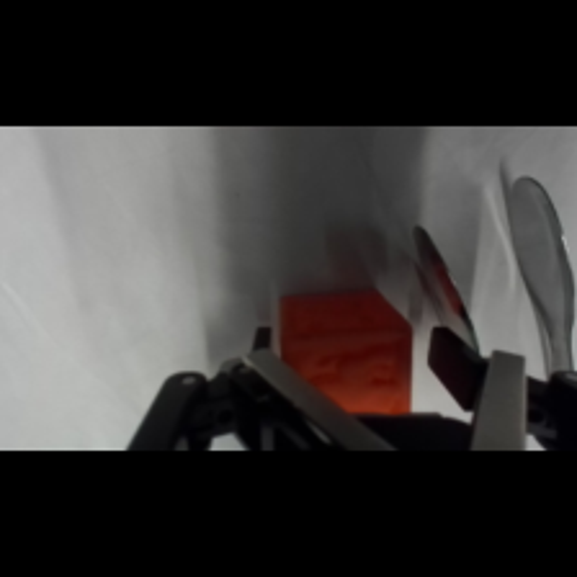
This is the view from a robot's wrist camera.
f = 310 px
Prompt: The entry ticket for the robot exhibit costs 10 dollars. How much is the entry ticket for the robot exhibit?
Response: The entry ticket costs 10 dollars.

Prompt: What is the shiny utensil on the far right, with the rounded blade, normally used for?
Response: Spreading or cutting food

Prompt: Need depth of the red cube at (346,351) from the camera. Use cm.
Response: 13.3cm

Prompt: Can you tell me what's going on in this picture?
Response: A robot gripper with dark fingers is positioned around a red block on a pale surface, with shiny metal utensils lying to the right.

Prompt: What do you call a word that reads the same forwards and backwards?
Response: It is called a palindrome.

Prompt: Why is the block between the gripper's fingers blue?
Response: It isn't blue; the block is red.

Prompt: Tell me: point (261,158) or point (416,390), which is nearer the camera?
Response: point (261,158)

